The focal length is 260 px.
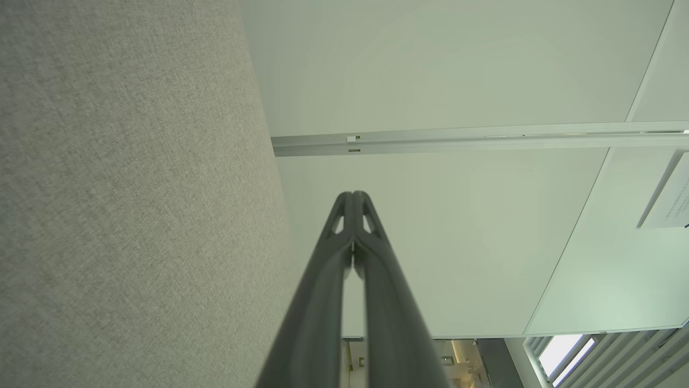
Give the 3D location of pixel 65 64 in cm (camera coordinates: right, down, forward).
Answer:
(-14.1, -6.1, 12.5)

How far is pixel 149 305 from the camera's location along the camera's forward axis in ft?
0.56

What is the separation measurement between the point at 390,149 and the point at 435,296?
0.67 m

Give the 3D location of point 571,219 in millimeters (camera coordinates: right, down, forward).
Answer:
(682, 102, 769)

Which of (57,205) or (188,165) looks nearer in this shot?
(57,205)

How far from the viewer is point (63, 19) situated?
4.83 inches

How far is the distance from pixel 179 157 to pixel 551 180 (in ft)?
2.82

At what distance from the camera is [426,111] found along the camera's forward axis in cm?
63.2

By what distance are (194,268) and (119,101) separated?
0.14 metres

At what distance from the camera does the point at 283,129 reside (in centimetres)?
70.3

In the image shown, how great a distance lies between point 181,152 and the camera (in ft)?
0.69

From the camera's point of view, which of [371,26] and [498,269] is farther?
[498,269]

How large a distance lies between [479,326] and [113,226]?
4.318 ft

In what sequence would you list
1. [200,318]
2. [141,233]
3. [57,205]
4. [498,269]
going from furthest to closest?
[498,269], [200,318], [141,233], [57,205]

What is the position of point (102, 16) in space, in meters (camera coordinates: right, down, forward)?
(-0.141, -0.098, 0.145)

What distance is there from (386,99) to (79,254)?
600mm

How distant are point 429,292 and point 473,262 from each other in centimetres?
22.1

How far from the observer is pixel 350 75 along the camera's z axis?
60.2 centimetres

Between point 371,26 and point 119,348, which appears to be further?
point 371,26

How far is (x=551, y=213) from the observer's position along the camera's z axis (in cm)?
76.5

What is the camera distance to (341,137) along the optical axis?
2.299 ft

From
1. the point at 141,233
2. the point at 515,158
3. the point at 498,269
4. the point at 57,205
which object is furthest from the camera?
the point at 498,269

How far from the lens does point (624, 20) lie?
479 mm
